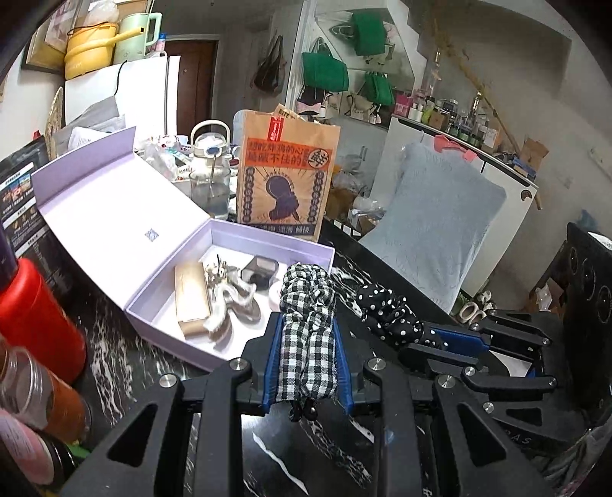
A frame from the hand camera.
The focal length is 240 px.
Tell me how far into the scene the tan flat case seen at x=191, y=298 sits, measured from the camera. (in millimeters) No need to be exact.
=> About 265 mm
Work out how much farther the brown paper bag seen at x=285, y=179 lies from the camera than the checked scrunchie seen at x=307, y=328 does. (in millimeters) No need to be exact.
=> About 252 mm
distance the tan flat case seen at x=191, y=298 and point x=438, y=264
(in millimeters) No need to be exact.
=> About 818 mm
